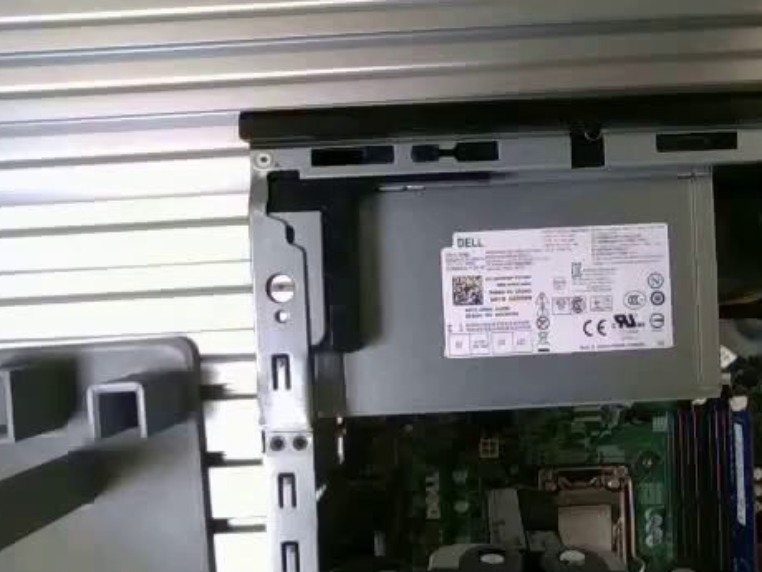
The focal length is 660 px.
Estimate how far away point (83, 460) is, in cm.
36.9
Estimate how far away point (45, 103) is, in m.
0.38
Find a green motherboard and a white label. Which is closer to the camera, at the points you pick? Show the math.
Green motherboard: pixel (434, 484), depth: about 36.7 cm
White label: pixel (516, 307), depth: about 22.3 cm
Compare the depths: 22.3 < 36.7
Closer: white label
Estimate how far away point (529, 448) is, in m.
0.37
